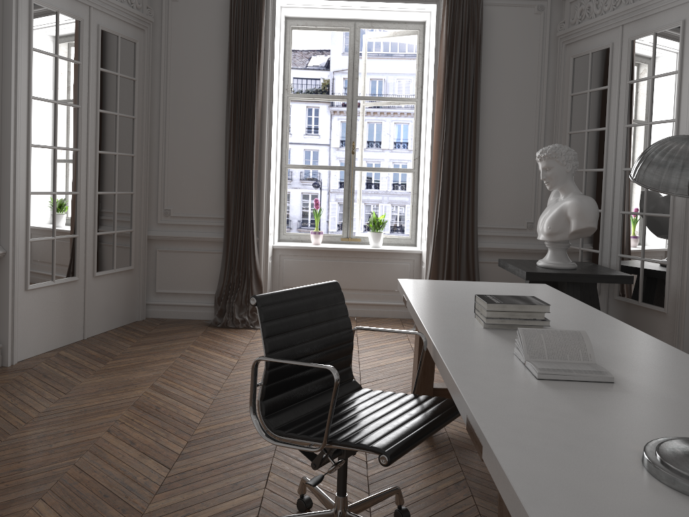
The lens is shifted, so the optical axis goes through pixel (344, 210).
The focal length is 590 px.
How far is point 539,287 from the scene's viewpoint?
3.46 metres

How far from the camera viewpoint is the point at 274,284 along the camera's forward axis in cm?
595

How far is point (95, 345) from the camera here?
4612 millimetres

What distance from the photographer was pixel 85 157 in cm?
468

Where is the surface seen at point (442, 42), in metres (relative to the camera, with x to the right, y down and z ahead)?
(0.89, -1.52, 5.40)

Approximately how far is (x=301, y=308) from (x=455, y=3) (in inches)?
161

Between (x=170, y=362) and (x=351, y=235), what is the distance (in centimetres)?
252

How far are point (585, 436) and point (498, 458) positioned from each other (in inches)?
10.4

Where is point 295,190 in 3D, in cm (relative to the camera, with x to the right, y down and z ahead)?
(-74, -30, 906)

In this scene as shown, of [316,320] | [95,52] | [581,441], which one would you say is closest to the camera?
[581,441]

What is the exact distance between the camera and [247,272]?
17.8ft

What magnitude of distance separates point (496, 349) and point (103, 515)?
1.63 metres

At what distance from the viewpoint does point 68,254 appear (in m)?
4.55

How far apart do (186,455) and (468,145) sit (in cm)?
364

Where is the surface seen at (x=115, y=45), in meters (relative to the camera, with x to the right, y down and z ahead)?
(-1.91, -1.38, 4.97)

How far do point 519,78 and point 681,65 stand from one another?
160cm

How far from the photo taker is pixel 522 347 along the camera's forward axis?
193cm

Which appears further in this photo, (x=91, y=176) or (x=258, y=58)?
(x=258, y=58)

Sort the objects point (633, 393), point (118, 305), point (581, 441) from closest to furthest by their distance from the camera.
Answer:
point (581, 441), point (633, 393), point (118, 305)

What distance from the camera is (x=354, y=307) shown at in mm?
5941

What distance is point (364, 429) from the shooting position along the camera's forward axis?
1856 millimetres

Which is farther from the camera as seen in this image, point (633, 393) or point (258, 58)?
point (258, 58)

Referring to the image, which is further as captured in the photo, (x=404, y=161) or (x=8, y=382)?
(x=404, y=161)
